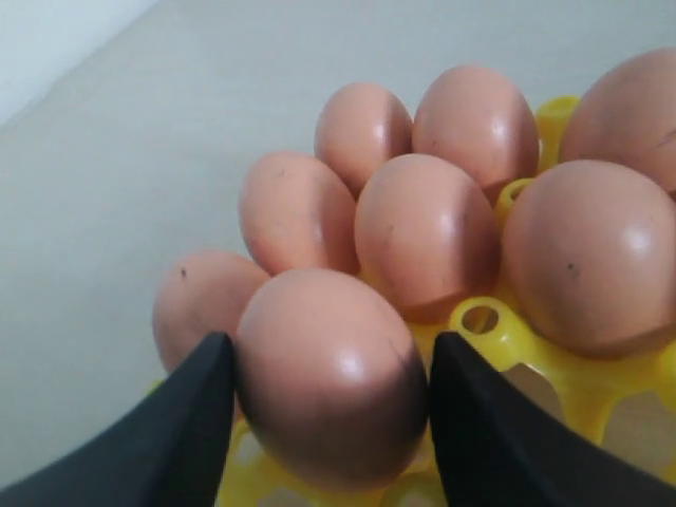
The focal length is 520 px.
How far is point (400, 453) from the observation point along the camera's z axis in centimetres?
10.3

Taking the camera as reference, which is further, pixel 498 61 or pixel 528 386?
pixel 498 61

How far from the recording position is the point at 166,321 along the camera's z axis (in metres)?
0.150

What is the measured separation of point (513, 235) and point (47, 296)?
0.298 metres

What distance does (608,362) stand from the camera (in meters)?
0.125

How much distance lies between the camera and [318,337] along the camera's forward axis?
0.325 ft

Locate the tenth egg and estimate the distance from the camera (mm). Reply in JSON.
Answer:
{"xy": [331, 380], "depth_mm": 97}

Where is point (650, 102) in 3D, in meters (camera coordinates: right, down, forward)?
(0.082, -0.034, 0.138)

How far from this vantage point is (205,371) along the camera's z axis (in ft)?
0.323

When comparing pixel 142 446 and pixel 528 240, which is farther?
pixel 528 240

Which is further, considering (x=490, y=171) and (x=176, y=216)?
(x=176, y=216)

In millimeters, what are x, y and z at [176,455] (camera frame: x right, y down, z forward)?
(-24, 34, 80)

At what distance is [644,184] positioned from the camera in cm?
12.0

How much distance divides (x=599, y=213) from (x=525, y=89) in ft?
0.597

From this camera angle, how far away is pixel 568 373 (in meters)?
0.128

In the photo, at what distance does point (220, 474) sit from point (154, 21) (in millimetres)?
714

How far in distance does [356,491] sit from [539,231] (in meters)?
0.069

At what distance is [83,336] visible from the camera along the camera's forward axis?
0.280m
